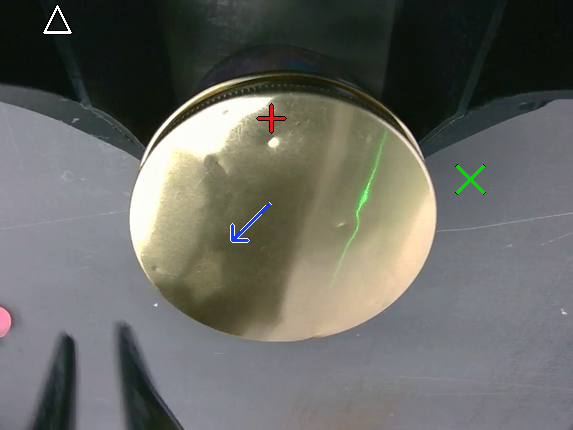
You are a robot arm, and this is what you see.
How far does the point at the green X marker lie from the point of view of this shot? 15.8 cm.
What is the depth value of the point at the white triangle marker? Approximately 6.5 cm.
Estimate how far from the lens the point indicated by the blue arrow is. 9.3 cm.
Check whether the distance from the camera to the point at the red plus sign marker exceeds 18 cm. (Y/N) N
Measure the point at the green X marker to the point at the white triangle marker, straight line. Best guess: 16.0 cm.
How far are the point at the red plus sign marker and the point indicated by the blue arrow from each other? Best guess: 3.4 cm.
